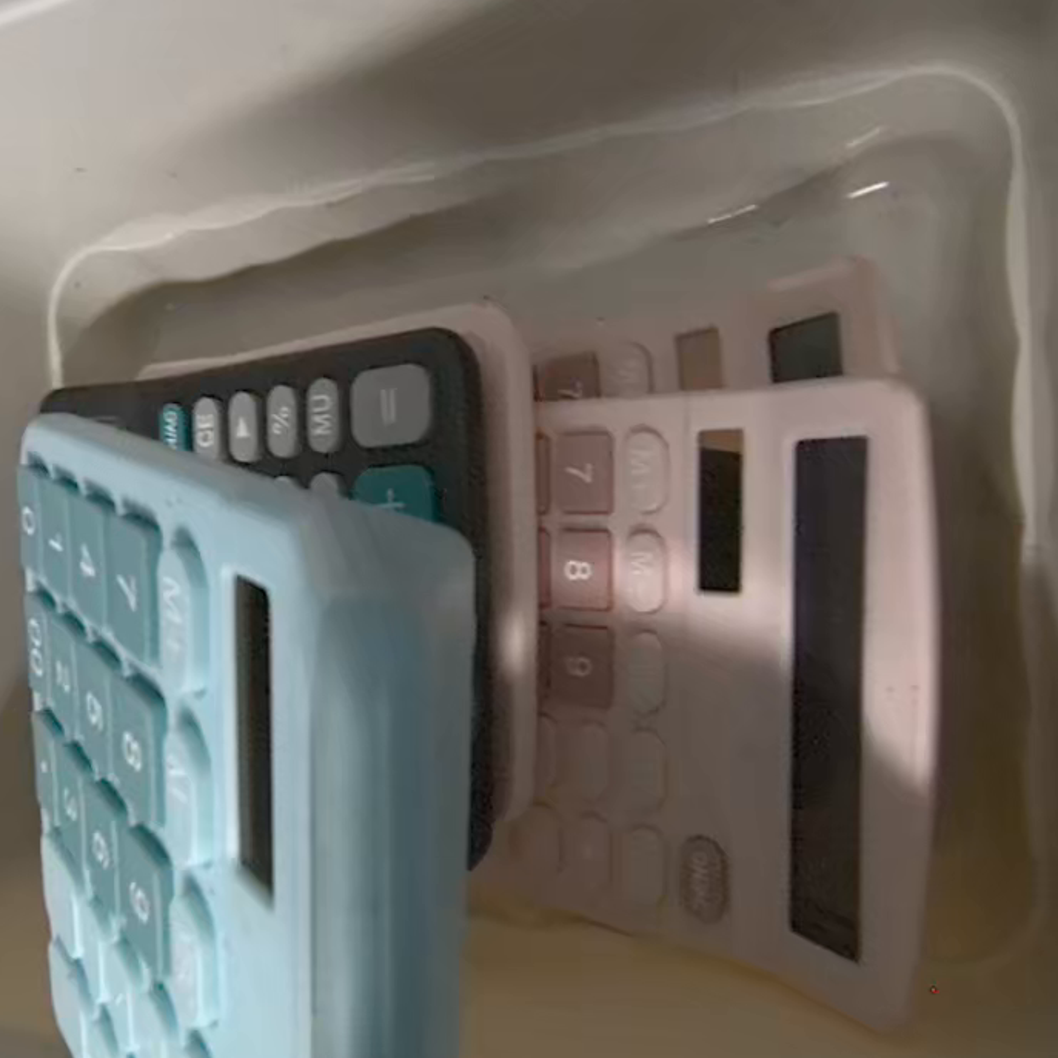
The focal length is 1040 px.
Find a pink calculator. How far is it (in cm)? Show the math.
Pixel: (736, 518)
Edges: (696, 946), (765, 388)
Size in pixels = √((765 - 696)² + (946 - 388)²) = 562 px
True size ≈ 11.4 cm
Distance = focal length · true size / size in pixels = 1040 · 11.4 / 562 = 21.1 cm
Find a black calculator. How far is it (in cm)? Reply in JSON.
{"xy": [358, 422], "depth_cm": 24.7}
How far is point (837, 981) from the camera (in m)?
0.207
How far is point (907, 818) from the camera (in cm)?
19.5
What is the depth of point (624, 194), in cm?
25.8
